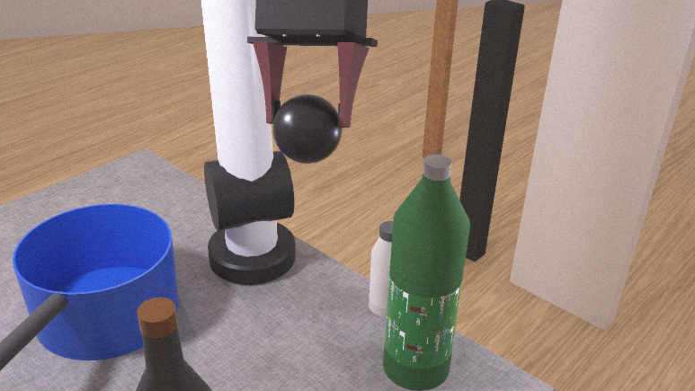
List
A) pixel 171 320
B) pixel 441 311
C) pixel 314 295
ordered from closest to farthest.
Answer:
pixel 171 320, pixel 441 311, pixel 314 295

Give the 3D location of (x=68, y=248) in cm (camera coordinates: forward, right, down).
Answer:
(104.5, -40.3, 7.7)

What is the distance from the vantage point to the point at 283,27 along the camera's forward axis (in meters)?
0.66

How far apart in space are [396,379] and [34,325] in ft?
1.43

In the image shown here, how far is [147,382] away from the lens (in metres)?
0.61

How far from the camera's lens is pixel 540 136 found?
1980 millimetres

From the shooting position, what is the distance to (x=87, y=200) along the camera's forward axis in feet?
4.11

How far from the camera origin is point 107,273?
3.549 ft

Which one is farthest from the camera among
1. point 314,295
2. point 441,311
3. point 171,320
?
point 314,295

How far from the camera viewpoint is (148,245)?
1.06 meters

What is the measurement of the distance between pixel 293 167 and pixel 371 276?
1.88m

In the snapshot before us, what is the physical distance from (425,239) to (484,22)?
52.59 inches

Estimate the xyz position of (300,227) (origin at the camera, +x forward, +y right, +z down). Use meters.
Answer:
(2.503, -0.163, 0.113)

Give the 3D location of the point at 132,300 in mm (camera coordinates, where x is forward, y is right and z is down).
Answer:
(911, -272, 133)

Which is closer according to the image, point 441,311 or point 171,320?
point 171,320

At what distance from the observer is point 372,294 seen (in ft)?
3.32

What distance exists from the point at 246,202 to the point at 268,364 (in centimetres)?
22.6

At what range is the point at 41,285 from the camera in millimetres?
1018

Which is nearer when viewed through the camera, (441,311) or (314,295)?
(441,311)

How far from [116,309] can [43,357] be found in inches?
5.18

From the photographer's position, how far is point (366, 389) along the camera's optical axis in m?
0.91

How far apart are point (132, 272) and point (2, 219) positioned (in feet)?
0.94
